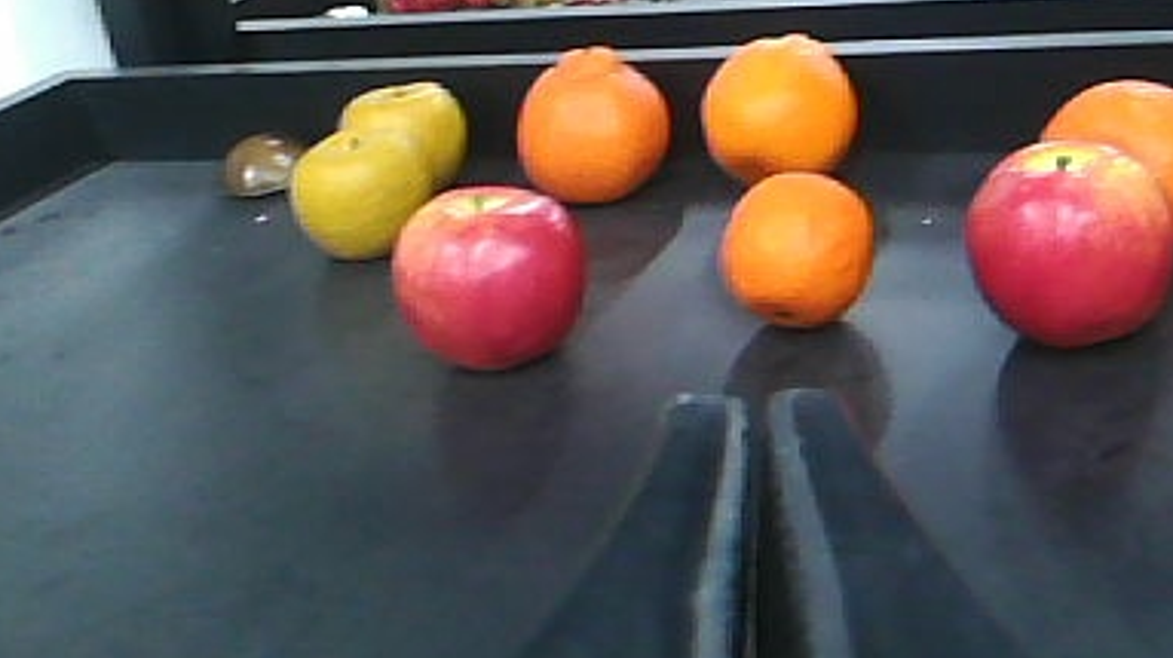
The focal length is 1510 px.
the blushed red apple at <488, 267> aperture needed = 9.4 centimeters
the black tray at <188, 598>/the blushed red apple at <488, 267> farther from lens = the blushed red apple
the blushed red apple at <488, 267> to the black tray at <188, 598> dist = 19.4 centimeters
